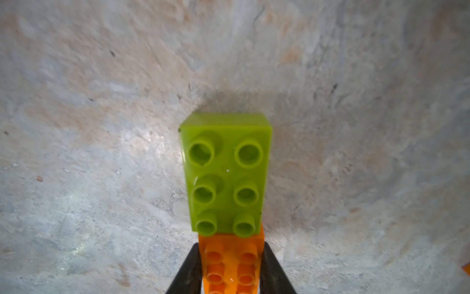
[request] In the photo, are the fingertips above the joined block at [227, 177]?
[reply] No.
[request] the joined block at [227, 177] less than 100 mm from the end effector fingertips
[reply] Yes
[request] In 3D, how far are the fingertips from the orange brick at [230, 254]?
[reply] Roughly 1.8 cm.
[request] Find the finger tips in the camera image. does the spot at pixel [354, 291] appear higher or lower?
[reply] Lower.
